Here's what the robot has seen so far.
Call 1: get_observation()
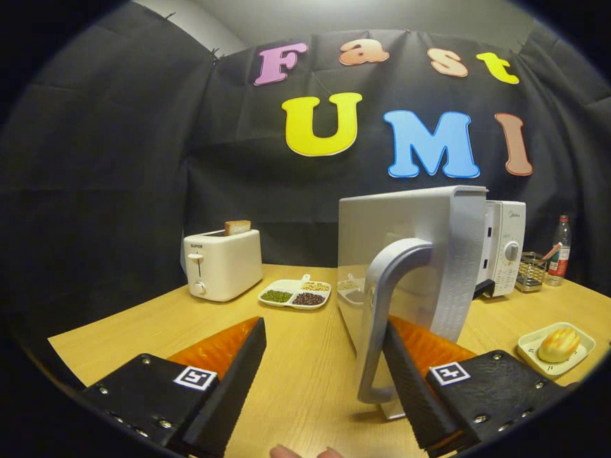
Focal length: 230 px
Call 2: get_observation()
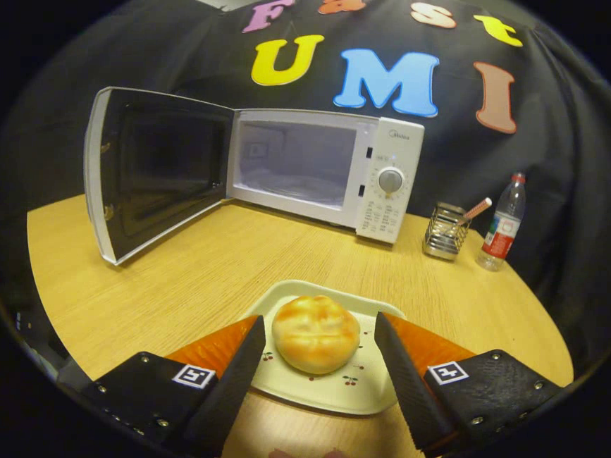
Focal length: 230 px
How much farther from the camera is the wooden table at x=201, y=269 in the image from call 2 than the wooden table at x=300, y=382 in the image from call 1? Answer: 7.4 centimeters.
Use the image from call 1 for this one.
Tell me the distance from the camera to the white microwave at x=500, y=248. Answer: ~34.8 centimeters.
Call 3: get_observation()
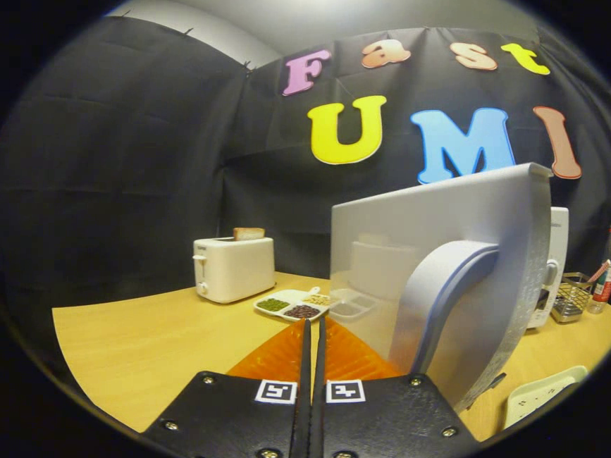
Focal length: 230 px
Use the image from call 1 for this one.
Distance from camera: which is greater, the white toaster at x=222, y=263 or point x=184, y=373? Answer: The white toaster at x=222, y=263.
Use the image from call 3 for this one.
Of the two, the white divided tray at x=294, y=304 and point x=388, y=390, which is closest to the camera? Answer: Point x=388, y=390.
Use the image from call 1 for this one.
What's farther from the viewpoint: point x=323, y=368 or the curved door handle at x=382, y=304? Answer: Point x=323, y=368.
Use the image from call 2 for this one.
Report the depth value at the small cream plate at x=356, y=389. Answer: ~13.9 centimeters.
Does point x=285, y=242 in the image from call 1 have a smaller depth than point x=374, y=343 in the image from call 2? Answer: Nope.
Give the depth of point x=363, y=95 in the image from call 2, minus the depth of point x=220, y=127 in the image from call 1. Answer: -24.5 centimeters.
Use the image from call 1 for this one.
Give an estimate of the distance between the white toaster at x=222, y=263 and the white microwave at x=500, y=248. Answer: ~59.0 centimeters.
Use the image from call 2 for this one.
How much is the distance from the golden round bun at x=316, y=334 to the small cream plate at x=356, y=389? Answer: ~7.0 centimeters.
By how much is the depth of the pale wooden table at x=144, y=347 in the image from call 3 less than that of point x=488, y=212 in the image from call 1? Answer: 11.8 centimeters.
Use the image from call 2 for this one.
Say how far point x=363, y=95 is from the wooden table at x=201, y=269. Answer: ~73.4 centimeters.
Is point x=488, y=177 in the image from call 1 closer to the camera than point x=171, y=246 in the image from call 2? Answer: Nope.
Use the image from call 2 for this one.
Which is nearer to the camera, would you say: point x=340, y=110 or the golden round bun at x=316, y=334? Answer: The golden round bun at x=316, y=334.
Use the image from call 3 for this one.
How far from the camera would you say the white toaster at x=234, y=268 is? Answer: ~49.7 centimeters.
